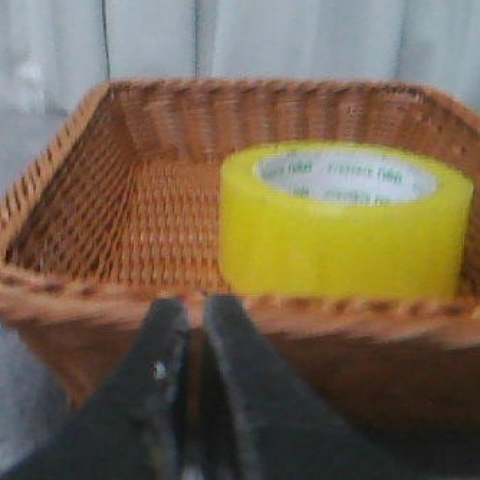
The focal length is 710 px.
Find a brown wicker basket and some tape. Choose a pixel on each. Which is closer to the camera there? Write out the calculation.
Brown wicker basket: pixel (104, 229), depth ≈ 36.1 cm
Tape: pixel (325, 219), depth ≈ 27.8 cm
Compare the depths: 27.8 < 36.1
Closer to the camera: tape
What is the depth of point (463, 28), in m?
0.64
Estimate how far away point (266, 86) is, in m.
0.51
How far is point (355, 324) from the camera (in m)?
0.20
